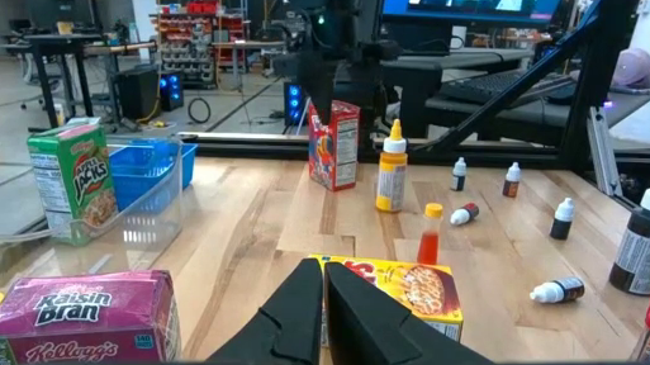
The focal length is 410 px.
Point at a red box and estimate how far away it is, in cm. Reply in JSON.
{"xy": [333, 137], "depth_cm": 60.9}
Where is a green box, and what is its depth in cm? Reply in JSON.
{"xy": [69, 151], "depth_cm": 44.4}
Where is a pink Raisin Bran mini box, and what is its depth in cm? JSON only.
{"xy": [94, 320], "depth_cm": 17.6}
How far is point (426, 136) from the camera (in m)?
0.981
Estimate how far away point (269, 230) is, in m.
0.529
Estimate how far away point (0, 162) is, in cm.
258.5
